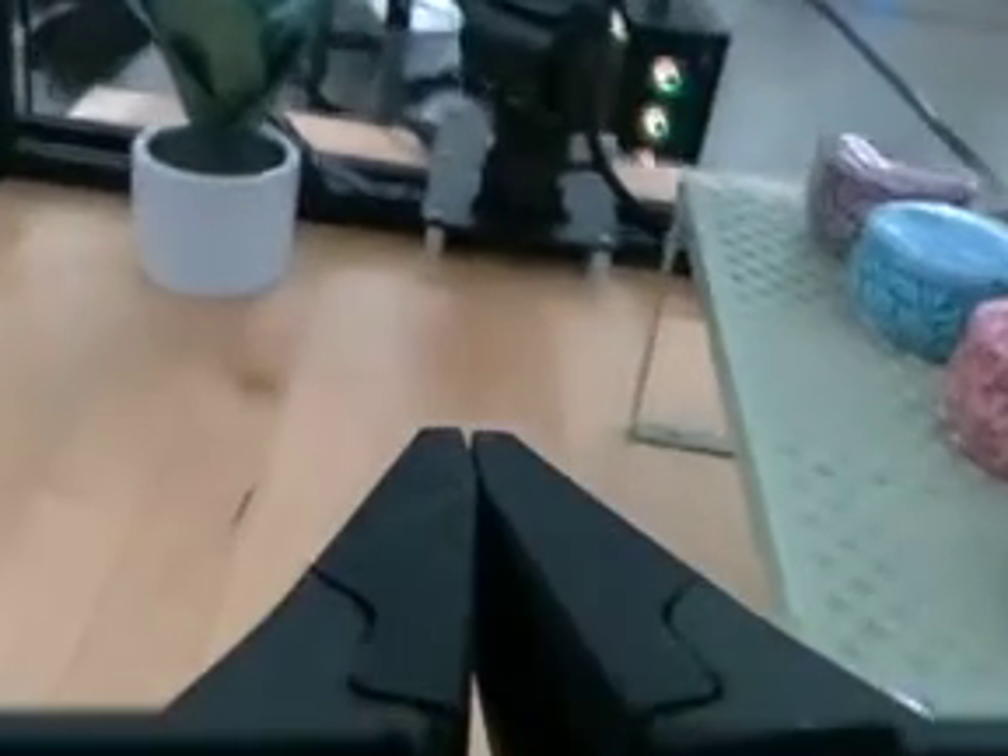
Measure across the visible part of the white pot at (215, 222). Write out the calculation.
Physical size ≈ 8.9 cm
Edges: (133, 211), (294, 217)
Apparent size = √((294 - 133)² + (217 - 211)²) = 161 px
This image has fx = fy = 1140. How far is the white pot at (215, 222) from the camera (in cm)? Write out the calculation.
Distance = focal length × physical size / apparent size = 1140 × 8.9 / 161 = 63.0 cm
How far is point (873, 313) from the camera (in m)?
0.398
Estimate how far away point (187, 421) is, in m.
0.543
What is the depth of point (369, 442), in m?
0.544
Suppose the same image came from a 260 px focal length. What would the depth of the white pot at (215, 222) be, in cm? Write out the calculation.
Distance = focal length × physical size / apparent size = 260 × 8.9 / 161 = 14.4 cm
